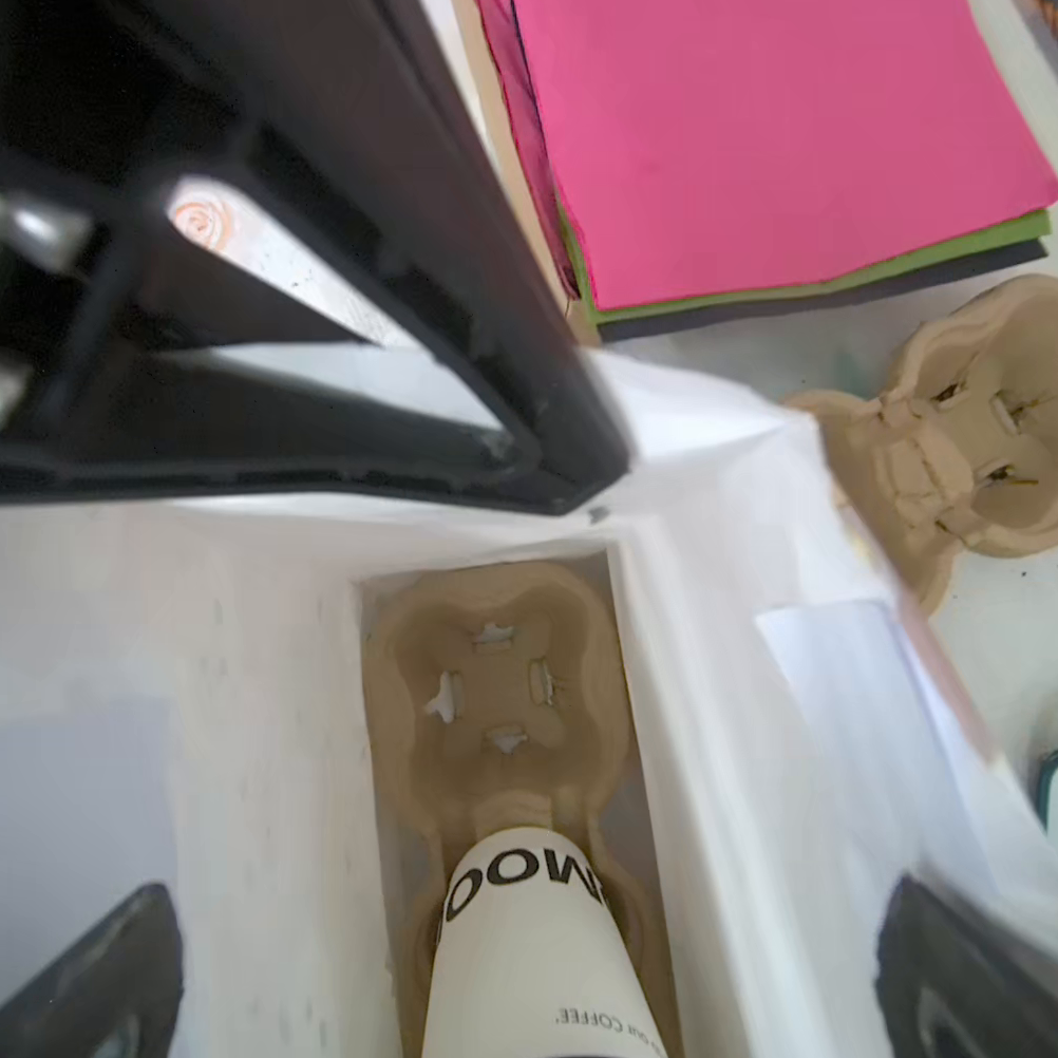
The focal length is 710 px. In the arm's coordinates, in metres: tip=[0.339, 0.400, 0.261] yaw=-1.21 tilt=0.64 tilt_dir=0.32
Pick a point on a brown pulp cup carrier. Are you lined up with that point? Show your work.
Brown pulp cup carrier: at (495, 667)
Going straight down, the gripper lands at: (505, 735)
Gap right in the picture ≈ -0.005 m
Gap up in the picture ≈ 0.026 m
Picture right, in the arm's axes = (cos(yaw), sin(yaw)) = (cos(-1.21), sin(-1.21)) = (0.353, -0.936)
Picture up, in the arm's axes = (-sin(yaw), cos(yaw)) = (0.936, 0.353)
Move = gap right × picture right + gap up × picture up = -0.005 × (0.353, -0.936) + 0.026 × (0.936, 0.353) = (0.023, 0.014) m
Target = tip + move = (0.339, 0.400) + (0.023, 0.014) = (0.362, 0.414) m
Distance to move = √(0.023² + 0.014²) = 0.027 m
Lined up (within 0.02 m)? 0.027 ≥ 0.02, so no
